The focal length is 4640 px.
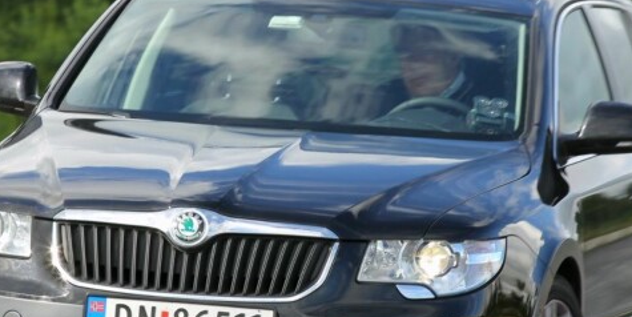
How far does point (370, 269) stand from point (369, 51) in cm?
252

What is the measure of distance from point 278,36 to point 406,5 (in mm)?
513

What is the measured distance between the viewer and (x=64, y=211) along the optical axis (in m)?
13.5

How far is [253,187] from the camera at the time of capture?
13500 millimetres

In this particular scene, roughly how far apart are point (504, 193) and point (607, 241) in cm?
195

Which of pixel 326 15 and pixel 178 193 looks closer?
pixel 178 193

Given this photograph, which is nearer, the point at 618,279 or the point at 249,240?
the point at 249,240

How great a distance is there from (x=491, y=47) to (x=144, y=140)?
1782mm

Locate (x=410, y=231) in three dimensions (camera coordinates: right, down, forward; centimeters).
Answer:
(27, 21, 1333)

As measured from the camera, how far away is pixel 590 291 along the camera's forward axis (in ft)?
50.8

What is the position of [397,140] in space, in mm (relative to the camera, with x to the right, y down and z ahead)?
(258, -57, 14791)

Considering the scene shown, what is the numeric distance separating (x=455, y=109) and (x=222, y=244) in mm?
2295

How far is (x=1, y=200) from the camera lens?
13.7 meters

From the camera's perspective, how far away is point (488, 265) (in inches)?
532

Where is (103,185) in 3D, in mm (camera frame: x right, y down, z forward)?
(-623, 80, 13585)

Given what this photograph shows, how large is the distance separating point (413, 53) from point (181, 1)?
1244 mm

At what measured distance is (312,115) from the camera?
1520cm

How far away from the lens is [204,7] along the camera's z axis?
1640 centimetres

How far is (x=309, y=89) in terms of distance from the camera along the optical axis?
50.5ft

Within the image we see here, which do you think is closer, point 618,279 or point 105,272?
point 105,272

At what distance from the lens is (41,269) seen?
1344 centimetres
